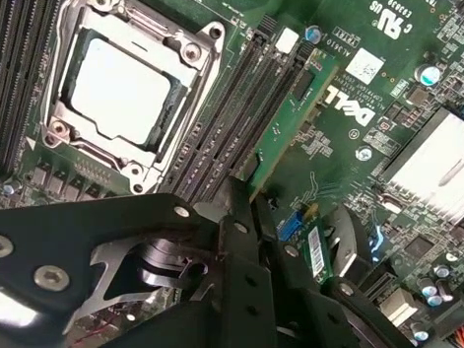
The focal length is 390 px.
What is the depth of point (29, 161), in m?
0.229
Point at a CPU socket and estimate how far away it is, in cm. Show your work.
Pixel: (133, 77)
Opposite edges: (102, 162), (149, 8)
Span in pixels = √((149 - 102)² + (162 - 8)²) = 161 px
Actual span ≈ 8.3 cm
Depth = focal length · actual span / span in pixels = 390 · 8.3 / 161 = 20.1 cm
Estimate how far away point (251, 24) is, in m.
0.176
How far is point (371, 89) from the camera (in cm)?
18.2
